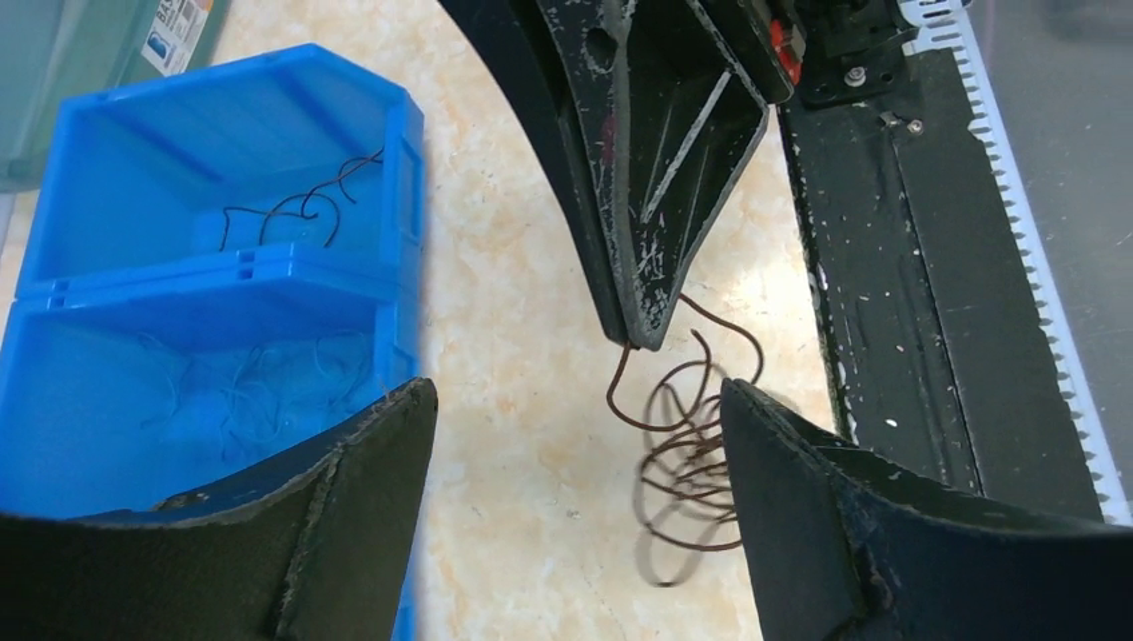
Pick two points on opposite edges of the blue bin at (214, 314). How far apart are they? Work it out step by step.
True size ≈ 24.9 cm
Opposite edges: (19, 281), (417, 281)
Size in pixels = 417 − 19 = 398 px
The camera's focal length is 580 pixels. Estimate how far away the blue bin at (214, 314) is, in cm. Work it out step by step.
Depth = focal length × true size ÷ size in pixels = 580 × 24.9 ÷ 398 = 36.3 cm
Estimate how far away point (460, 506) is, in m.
0.381
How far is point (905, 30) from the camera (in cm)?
39.4
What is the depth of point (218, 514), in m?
0.066
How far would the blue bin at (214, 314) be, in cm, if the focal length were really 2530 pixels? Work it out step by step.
Depth = focal length × true size ÷ size in pixels = 2530 × 24.9 ÷ 398 = 158.3 cm
